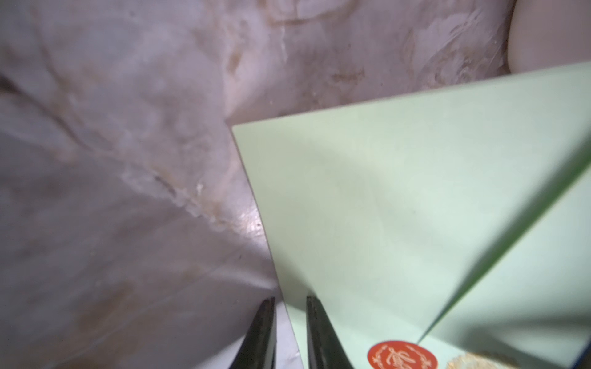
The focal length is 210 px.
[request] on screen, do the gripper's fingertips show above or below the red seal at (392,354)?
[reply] above
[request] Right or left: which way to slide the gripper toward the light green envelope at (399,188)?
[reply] right
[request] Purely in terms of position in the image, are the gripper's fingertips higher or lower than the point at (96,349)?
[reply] higher
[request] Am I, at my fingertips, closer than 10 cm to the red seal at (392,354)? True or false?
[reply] true
